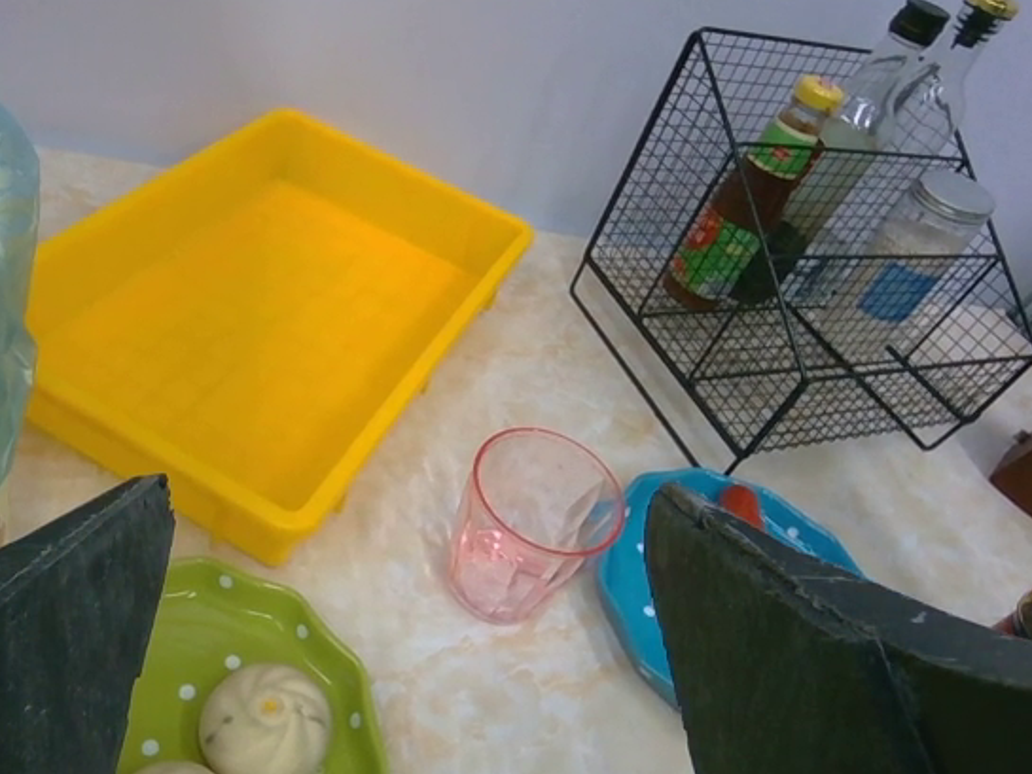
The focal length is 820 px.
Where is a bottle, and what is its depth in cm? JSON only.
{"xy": [739, 214], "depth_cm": 62.3}
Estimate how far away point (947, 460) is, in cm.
68.6
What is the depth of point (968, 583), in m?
0.588
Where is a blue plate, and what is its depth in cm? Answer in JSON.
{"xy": [623, 574], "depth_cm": 50.2}
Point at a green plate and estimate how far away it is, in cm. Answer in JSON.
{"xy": [237, 621], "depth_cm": 41.9}
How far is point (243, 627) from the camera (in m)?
0.418
